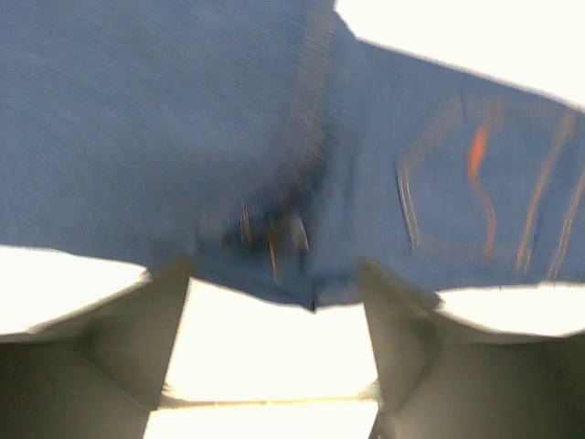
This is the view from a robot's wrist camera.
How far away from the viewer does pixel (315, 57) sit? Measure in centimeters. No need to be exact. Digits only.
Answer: 28
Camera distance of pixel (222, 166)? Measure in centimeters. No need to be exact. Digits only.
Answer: 30
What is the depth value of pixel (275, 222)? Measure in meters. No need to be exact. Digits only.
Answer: 0.31
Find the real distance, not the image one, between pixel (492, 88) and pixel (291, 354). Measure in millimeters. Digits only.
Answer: 326
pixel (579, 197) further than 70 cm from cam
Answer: No.
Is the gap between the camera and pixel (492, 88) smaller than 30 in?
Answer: Yes.
